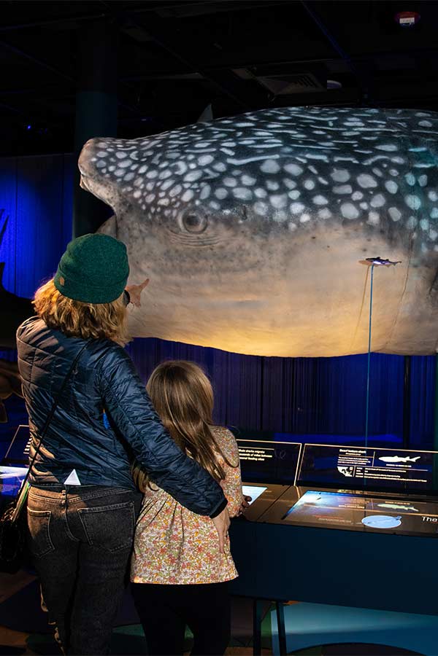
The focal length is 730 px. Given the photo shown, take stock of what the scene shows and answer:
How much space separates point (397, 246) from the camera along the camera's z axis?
202 centimetres

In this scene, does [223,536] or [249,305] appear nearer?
[223,536]

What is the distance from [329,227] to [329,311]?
0.27 m

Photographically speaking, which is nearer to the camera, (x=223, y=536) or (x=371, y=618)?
(x=223, y=536)

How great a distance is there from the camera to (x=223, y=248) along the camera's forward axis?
2.04 m

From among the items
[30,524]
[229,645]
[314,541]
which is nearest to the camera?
[30,524]

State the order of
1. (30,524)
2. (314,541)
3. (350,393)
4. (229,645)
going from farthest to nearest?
(350,393) → (229,645) → (314,541) → (30,524)

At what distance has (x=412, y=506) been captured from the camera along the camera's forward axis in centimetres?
231

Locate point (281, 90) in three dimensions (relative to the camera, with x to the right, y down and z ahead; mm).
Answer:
(378, -1443, 4406)

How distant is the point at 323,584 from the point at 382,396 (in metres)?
3.40

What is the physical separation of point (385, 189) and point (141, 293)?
0.77 metres

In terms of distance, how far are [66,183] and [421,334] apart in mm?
4037

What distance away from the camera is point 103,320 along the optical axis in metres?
1.51

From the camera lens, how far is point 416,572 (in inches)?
79.0

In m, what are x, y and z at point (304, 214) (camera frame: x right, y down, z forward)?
(0.23, -0.31, 2.00)

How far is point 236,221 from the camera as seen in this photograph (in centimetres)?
202

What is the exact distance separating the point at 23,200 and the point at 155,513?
4.46 m

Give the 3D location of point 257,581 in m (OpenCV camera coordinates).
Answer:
(0.11, 0.74, 2.12)

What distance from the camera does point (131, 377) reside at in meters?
1.46

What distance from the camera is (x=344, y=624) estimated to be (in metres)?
2.67

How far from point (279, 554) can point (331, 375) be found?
3254 mm

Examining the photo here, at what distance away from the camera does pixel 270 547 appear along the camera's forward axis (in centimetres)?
211

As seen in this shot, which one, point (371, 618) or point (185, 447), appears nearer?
point (185, 447)
